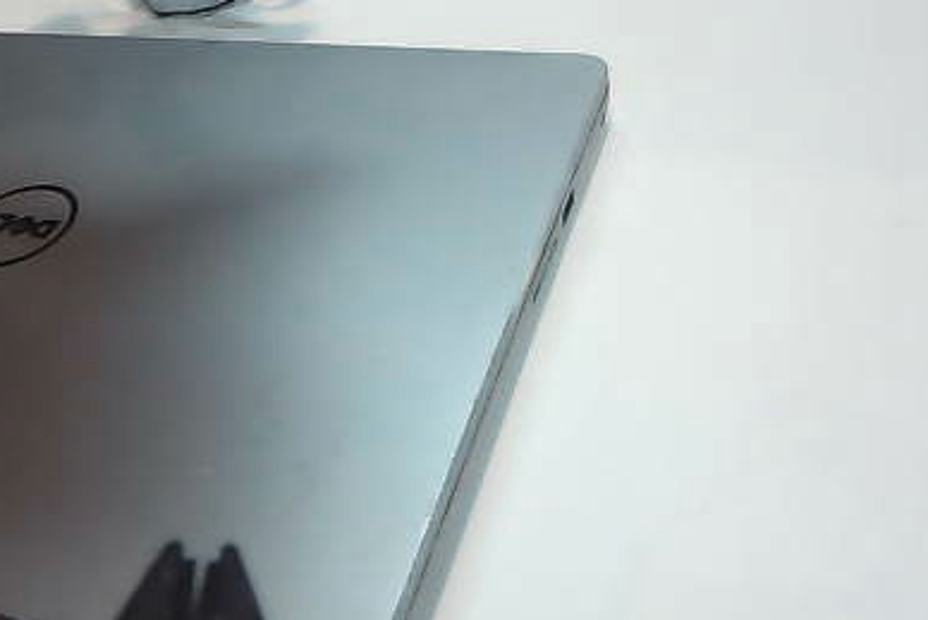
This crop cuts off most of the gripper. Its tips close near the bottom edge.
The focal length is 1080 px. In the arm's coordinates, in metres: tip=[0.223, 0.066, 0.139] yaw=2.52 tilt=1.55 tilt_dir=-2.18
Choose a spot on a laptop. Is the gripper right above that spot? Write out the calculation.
Laptop: pixel (22, 312)
Where the gripper would land: below the image
Error right in the image ≈ -0.093 m
Error up in the image ≈ 0.169 m
Image right, in the arm's axes = (cos(yaw), sin(yaw)) = (cos(2.52), sin(2.52)) = (-0.813, 0.582)
Image up, in the arm's axes = (-sin(yaw), cos(yaw)) = (-0.582, -0.813)
Move = error right * image right + error up * image up = -0.093 * (-0.813, 0.582) + 0.169 * (-0.582, -0.813) = (-0.023, -0.192) m
New position = tip + move = (0.223, 0.066) + (-0.023, -0.192) = (0.200, -0.126) m
Length of the move = sqrt((-0.023)^2 + (-0.192)^2) = 0.193 m
Lined up (within 0.02 m)? 0.193 >= 0.02, so no
